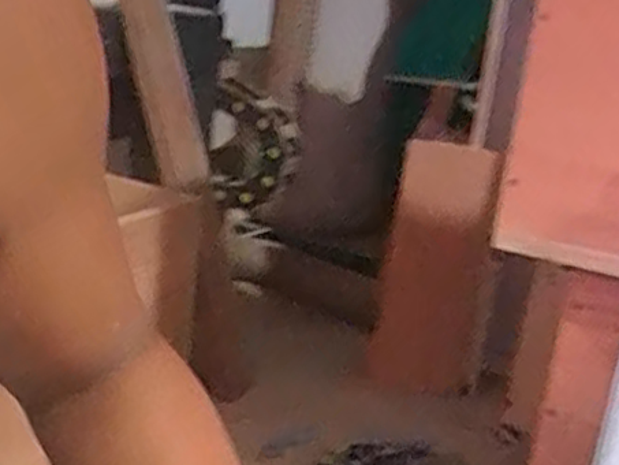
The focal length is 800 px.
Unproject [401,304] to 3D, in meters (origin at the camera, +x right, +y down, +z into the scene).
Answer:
(0.195, 0.153, 1.691)

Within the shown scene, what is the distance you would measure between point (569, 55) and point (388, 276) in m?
0.789

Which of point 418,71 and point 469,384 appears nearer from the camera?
point 469,384

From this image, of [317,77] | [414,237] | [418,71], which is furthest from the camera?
[317,77]

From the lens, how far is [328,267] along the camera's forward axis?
1.897 meters

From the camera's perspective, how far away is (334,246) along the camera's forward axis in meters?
1.979

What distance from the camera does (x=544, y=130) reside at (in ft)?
3.512

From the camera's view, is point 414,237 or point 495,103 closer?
point 495,103

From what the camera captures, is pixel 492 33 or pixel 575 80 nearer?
pixel 575 80

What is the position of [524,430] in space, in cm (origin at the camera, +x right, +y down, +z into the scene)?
(37.5, 34.6, 138.1)

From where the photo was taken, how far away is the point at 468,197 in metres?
1.575

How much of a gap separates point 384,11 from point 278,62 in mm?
343

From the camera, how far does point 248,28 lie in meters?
1.773

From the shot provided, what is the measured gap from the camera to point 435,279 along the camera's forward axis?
5.327 feet

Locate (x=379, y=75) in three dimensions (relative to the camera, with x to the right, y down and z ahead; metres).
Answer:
(0.189, -0.424, 2.158)

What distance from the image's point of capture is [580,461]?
0.804 metres

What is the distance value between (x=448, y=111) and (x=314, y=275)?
19.95 inches

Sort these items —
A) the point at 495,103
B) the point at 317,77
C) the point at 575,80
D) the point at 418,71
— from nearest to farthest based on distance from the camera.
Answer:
1. the point at 575,80
2. the point at 495,103
3. the point at 418,71
4. the point at 317,77

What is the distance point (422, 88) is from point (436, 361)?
28.90 inches

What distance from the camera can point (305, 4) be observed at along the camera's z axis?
6.494 ft

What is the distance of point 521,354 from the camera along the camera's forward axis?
4.801 ft

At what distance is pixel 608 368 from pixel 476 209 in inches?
32.13

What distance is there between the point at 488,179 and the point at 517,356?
1.118 ft
